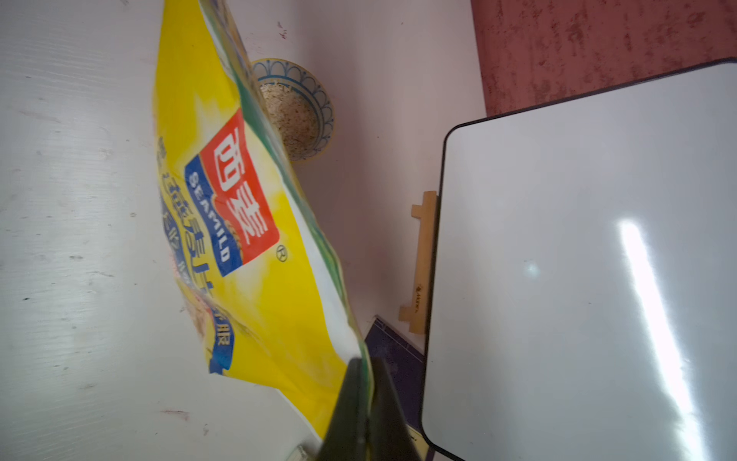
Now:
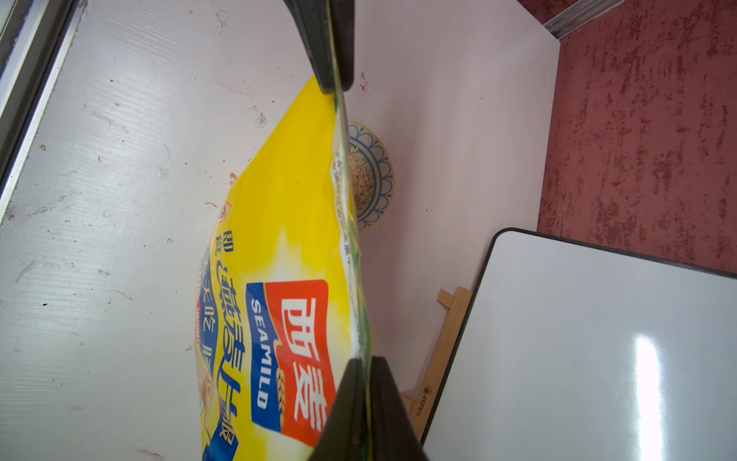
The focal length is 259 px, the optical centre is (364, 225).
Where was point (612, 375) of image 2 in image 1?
[565, 204]
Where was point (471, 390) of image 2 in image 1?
[457, 273]
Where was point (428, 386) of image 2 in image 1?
[419, 284]
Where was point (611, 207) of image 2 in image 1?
[544, 85]
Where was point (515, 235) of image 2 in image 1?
[465, 129]
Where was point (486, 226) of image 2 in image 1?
[438, 136]
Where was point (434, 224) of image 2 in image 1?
[389, 147]
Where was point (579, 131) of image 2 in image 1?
[501, 30]
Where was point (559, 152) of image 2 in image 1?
[490, 57]
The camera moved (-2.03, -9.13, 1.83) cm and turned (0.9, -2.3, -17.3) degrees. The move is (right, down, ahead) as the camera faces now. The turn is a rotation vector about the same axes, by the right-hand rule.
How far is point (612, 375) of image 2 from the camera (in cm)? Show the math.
Match in image 1: (565, 204)
Lens distortion: small, but non-square pixels can throw off triangulation
Estimated depth ≈ 26.8 cm
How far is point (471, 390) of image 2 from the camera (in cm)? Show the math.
Match in image 1: (457, 273)
Lens distortion: small, but non-square pixels can throw off triangulation
Estimated depth ≈ 32.6 cm
